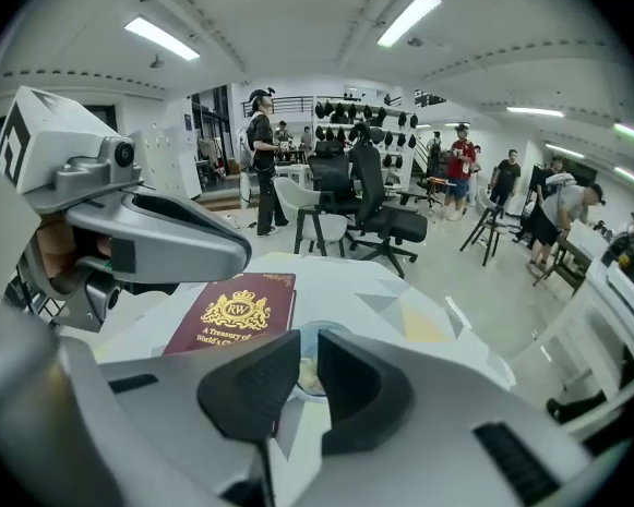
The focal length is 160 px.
Compute the depth of the spot at (397, 133) in camera coordinates. around 2.56 meters
Compute the depth of the spot at (266, 190) in camera coordinates. around 1.80 meters
Compute the depth of the spot at (267, 210) in camera coordinates. around 1.91 meters
